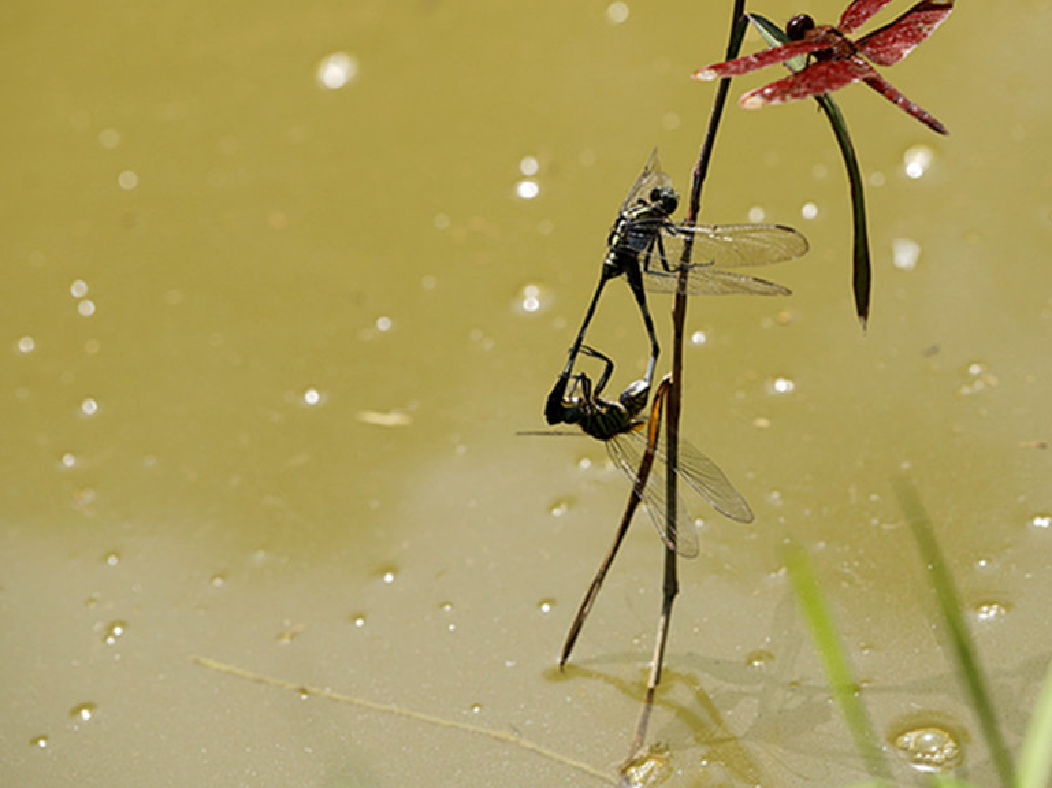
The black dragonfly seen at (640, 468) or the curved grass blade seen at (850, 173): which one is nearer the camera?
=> the curved grass blade
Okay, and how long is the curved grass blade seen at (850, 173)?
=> 64 millimetres
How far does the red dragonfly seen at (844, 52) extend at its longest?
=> 50 millimetres
